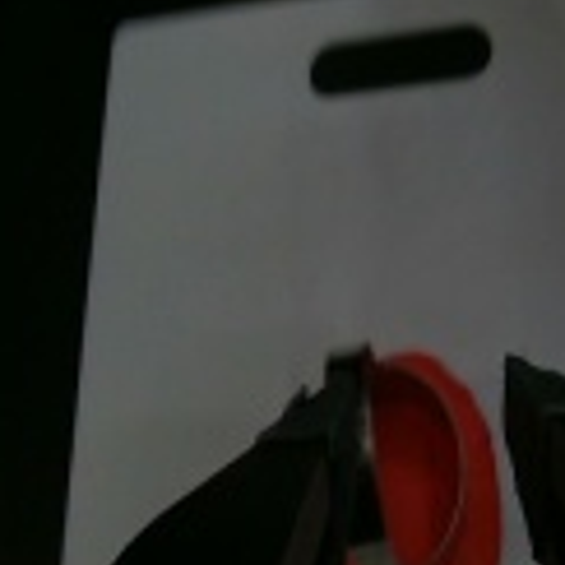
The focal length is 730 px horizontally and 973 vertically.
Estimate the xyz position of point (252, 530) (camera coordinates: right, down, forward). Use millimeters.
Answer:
(-3, 23, 89)

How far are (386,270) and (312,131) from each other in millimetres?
60

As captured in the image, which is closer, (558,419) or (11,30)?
(558,419)

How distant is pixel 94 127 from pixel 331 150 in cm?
10.8

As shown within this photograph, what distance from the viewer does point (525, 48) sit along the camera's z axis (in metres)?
0.313

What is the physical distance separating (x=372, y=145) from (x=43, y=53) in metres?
0.158

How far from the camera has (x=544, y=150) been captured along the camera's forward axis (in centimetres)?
29.8

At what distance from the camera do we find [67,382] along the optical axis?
311 mm

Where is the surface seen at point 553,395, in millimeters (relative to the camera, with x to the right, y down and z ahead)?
(45, 14, 116)

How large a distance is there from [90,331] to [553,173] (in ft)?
0.658

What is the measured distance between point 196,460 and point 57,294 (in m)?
0.084

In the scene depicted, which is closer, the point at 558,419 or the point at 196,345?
the point at 558,419

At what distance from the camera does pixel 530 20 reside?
0.316 m

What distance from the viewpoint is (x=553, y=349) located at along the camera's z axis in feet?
0.898

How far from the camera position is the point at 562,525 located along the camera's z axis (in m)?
0.110

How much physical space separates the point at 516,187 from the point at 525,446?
18.9 centimetres

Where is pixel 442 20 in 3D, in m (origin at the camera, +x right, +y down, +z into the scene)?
(0.073, -0.089, 0.324)

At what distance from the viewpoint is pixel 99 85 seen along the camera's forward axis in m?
0.348

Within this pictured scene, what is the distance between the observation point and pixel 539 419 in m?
0.111

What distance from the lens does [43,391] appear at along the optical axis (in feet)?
1.024
